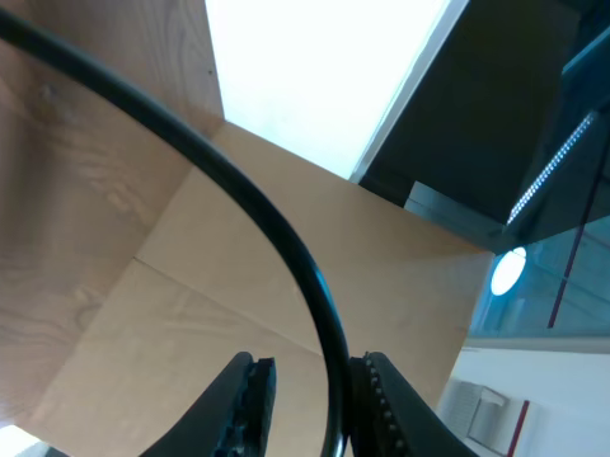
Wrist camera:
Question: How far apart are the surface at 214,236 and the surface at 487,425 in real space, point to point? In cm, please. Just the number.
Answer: 219.9

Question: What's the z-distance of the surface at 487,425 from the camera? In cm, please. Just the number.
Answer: 236.8

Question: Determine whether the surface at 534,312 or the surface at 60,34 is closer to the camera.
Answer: surface at 60,34

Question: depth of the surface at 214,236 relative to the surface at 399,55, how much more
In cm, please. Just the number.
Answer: 37.1

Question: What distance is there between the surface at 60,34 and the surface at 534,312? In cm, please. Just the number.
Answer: 238.1

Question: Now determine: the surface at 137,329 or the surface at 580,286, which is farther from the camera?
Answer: surface at 580,286

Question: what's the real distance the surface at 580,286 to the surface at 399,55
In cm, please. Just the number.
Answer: 188.1

